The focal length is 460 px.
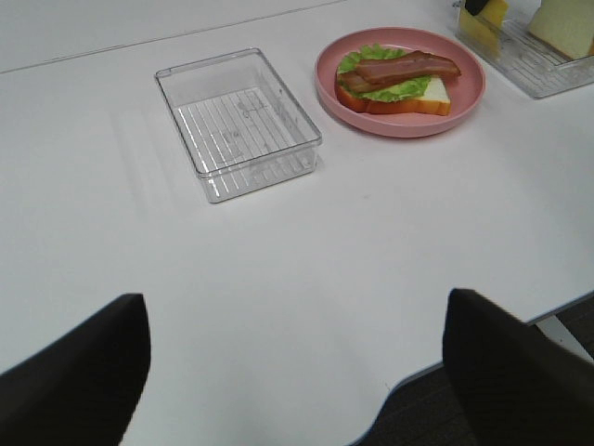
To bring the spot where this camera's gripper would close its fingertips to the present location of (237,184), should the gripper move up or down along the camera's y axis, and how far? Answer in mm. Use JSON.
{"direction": "up", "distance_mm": 50}

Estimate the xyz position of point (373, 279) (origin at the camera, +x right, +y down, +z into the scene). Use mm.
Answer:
(70, 69, 412)

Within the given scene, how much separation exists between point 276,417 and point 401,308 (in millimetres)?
136

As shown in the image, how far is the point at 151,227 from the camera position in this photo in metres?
0.452

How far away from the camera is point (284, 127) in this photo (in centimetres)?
54.9

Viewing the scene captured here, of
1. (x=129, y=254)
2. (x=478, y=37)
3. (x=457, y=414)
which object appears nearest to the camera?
(x=129, y=254)

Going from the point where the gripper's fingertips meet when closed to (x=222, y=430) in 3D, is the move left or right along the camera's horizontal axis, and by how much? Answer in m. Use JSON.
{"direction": "left", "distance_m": 0.052}

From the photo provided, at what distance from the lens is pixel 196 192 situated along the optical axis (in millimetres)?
482

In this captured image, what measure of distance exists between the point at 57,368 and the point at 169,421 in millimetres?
289

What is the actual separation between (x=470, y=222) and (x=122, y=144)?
390mm

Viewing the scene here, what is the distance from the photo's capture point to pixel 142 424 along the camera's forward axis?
33.4cm

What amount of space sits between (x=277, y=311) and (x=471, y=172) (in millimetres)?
266

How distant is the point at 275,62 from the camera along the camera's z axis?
2.104 feet

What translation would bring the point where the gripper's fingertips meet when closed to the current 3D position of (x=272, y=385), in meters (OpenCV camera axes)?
(-0.017, 0.108, 0.231)

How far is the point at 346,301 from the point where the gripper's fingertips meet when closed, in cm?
28.6

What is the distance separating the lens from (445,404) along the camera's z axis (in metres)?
1.028

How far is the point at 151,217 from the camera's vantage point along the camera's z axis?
1.508 feet

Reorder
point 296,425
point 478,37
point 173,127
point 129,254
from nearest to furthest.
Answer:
point 296,425 < point 129,254 < point 173,127 < point 478,37

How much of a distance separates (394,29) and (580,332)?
37.29 inches

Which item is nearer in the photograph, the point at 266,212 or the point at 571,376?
the point at 571,376

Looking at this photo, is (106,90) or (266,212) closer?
(266,212)

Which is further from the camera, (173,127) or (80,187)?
(173,127)

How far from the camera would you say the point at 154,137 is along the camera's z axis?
0.540 meters

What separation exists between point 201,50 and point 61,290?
0.396 m

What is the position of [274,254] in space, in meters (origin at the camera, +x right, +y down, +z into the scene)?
(-0.020, 0.048, 0.431)

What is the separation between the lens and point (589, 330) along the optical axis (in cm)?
114.9

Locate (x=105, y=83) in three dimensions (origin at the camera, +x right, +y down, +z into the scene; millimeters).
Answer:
(-250, -158, 609)
